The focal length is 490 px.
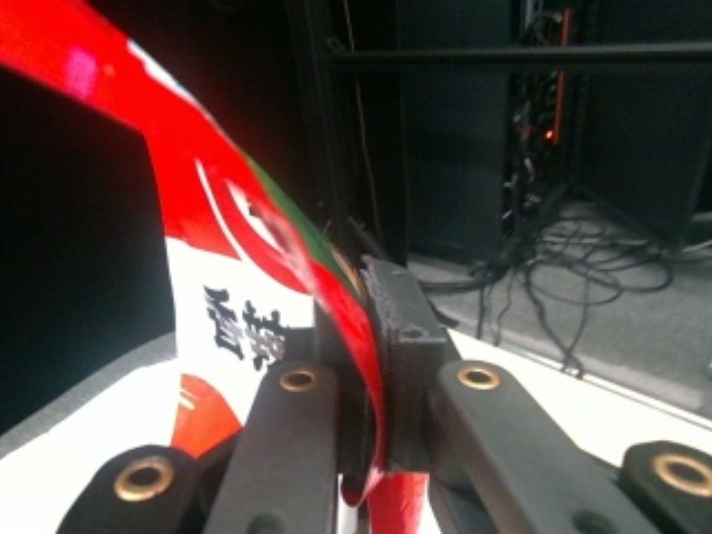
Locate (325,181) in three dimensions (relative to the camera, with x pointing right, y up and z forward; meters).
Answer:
(-0.083, 0.231, 1.304)

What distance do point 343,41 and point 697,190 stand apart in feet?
3.326

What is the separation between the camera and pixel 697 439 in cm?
30.7

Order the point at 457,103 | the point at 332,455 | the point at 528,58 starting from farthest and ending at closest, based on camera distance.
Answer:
1. the point at 457,103
2. the point at 528,58
3. the point at 332,455

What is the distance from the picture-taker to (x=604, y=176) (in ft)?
5.503

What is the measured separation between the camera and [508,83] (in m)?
1.308

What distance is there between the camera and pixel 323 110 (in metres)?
1.200

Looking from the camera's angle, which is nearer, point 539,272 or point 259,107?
point 259,107

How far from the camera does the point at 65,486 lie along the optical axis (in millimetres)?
302

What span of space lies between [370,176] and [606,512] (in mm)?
1382

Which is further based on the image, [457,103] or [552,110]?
[552,110]

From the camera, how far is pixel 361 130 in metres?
1.319

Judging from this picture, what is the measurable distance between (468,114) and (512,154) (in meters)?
0.226

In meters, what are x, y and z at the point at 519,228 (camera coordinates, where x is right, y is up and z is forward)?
(0.532, 0.128, 1.629)

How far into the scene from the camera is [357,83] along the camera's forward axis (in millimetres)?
1256

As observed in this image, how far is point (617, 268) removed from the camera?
5.122 feet

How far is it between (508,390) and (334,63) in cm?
123.2
